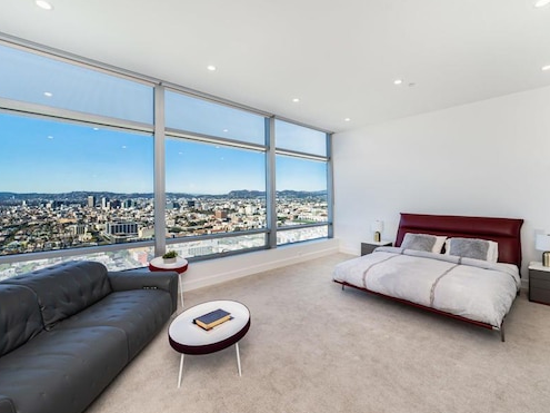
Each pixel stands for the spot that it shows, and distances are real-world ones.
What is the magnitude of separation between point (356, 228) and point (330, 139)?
2480 millimetres

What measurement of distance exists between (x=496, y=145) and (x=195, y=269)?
5459 millimetres

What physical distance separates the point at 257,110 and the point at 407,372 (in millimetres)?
4560

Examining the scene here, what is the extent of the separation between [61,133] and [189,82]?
5.79ft

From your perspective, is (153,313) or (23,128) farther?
(23,128)

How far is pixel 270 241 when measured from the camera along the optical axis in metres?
5.18

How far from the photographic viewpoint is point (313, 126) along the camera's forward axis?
5.85 metres

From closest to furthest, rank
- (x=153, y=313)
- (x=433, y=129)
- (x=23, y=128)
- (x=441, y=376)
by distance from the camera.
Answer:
(x=441, y=376)
(x=153, y=313)
(x=23, y=128)
(x=433, y=129)

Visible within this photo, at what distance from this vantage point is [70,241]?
3276mm

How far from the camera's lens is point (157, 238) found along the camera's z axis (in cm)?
381

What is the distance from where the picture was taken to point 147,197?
380 cm

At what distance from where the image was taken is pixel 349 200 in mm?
6159

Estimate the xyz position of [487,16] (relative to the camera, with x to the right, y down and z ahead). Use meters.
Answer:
(2.00, -1.78, 2.16)

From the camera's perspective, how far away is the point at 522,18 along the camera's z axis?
216 cm

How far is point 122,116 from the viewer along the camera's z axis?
355cm

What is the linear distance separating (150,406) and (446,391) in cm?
218

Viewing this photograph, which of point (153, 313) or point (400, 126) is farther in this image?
point (400, 126)

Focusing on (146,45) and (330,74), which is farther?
(330,74)

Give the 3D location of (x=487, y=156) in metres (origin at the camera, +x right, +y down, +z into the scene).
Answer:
(3.73, -0.87, 4.05)

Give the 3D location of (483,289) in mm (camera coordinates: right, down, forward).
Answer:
(2206, 873, 2452)

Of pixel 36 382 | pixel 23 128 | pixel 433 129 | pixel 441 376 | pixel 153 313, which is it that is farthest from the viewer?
pixel 433 129

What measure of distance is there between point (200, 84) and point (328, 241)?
4421mm

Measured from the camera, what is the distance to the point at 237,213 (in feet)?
15.8
